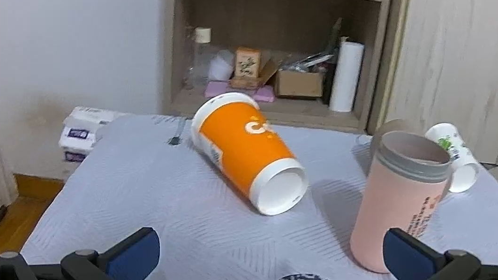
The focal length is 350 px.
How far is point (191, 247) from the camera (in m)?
0.292
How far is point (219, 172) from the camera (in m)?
0.409
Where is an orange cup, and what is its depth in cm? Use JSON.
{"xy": [247, 153], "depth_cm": 34.3}
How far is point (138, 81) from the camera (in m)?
1.136
